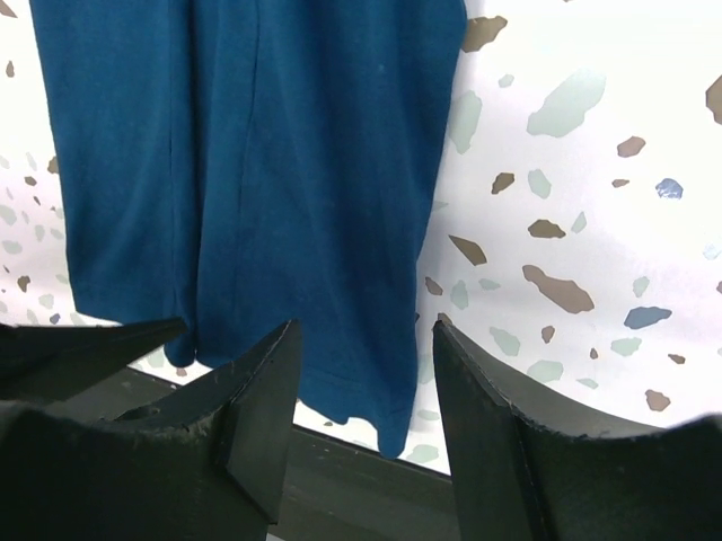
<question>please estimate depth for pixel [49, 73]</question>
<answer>About 22.5 cm from the camera.</answer>
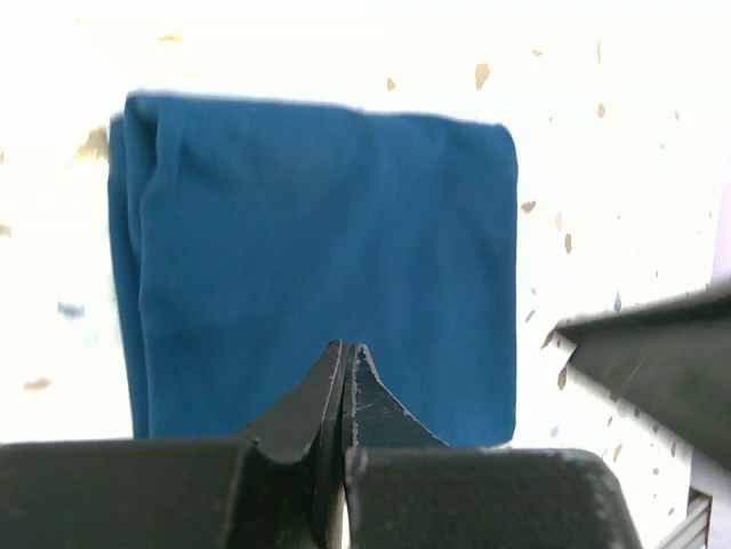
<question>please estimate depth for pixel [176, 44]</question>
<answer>About 18.9 cm from the camera.</answer>
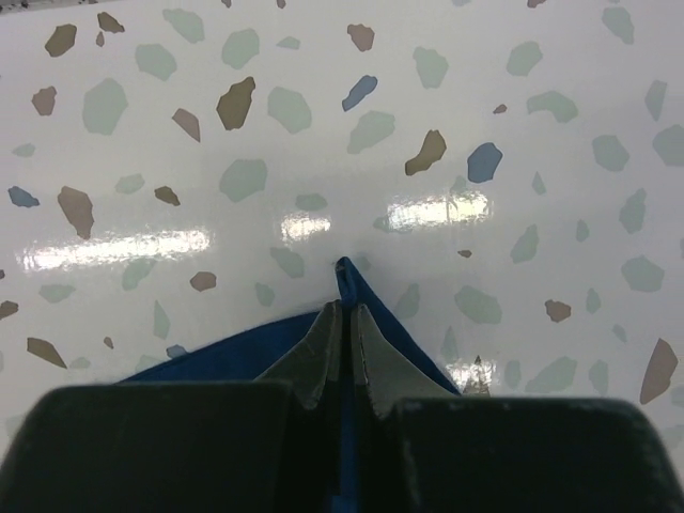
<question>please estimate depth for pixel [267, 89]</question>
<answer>About 15.6 cm from the camera.</answer>
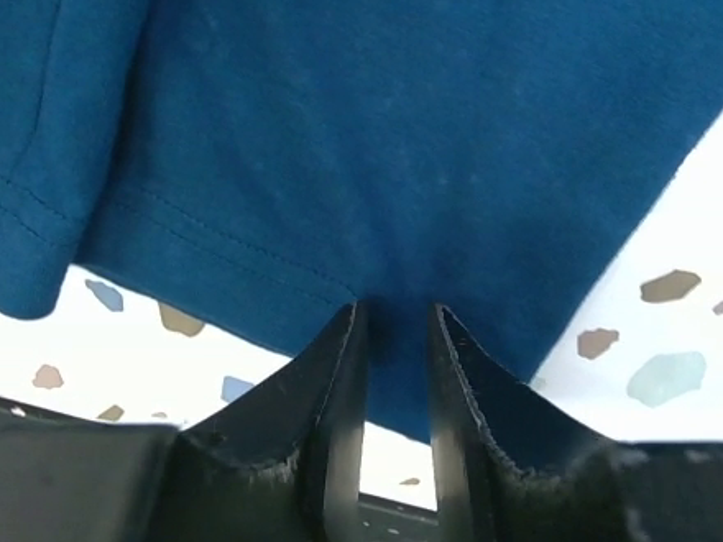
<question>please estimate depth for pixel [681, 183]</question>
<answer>About 13.8 cm from the camera.</answer>
